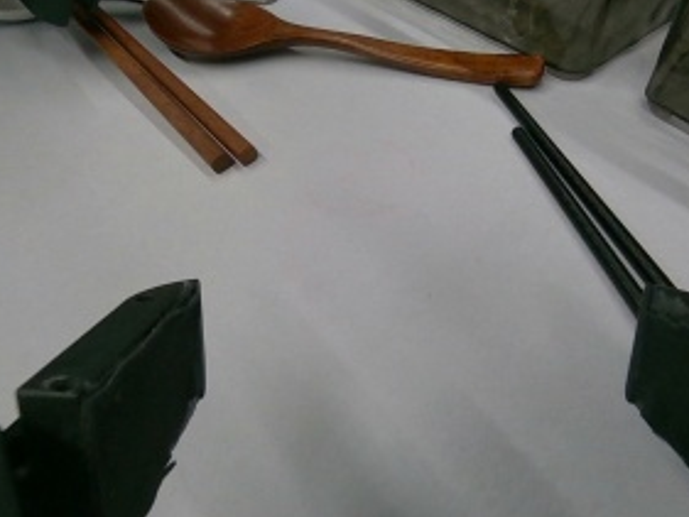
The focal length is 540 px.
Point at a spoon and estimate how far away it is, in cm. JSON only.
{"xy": [209, 28], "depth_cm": 23.7}
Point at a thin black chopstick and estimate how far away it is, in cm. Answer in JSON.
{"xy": [638, 260], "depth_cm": 15.6}
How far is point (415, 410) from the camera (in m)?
0.137
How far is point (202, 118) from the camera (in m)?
0.213
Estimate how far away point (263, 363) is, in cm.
14.9
